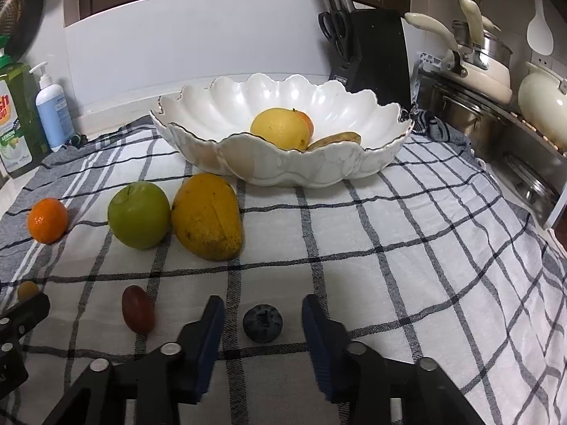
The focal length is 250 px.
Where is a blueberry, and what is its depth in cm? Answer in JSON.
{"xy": [263, 323], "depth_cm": 12.2}
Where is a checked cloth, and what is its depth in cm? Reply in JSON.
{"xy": [399, 242], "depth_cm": 18.1}
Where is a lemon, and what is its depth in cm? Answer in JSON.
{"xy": [280, 128], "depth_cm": 20.6}
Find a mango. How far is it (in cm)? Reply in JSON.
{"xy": [207, 217], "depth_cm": 15.5}
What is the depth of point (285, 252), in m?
0.173
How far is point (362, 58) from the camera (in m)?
0.297
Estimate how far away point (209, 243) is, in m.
0.151
